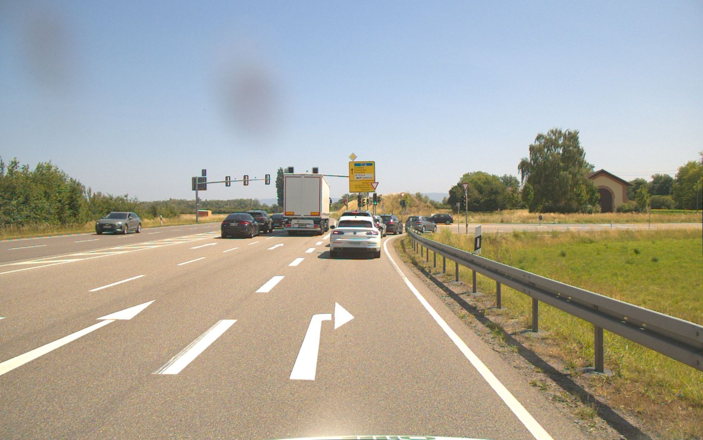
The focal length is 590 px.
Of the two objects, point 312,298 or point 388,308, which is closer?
point 388,308

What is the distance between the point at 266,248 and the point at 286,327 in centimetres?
1841

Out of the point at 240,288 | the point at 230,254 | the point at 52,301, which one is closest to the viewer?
the point at 52,301

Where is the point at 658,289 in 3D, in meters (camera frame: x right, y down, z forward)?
(13.13, 3.05, 25.80)

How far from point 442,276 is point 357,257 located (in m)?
6.26

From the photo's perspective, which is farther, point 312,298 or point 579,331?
point 312,298

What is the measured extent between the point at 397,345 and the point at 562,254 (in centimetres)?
3978

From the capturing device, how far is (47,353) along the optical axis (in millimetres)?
6471

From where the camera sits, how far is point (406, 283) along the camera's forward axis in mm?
13199

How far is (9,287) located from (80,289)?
157cm

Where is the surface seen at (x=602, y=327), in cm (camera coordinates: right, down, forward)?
(246, 106, 592)

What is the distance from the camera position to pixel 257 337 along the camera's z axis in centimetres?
737

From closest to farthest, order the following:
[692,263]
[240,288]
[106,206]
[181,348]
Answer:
[181,348] → [240,288] → [692,263] → [106,206]

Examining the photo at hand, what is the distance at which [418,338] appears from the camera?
7.39m

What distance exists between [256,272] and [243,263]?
3.25 metres

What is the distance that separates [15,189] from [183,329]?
34895 mm

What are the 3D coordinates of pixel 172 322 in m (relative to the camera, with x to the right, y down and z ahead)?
(-2.58, 1.42, 8.27)

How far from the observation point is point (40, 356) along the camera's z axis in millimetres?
6363

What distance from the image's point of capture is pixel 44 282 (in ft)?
42.3

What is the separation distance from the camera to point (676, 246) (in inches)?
1936

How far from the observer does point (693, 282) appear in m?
27.8

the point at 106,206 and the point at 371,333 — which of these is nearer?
the point at 371,333

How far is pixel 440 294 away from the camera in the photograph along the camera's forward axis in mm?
11697
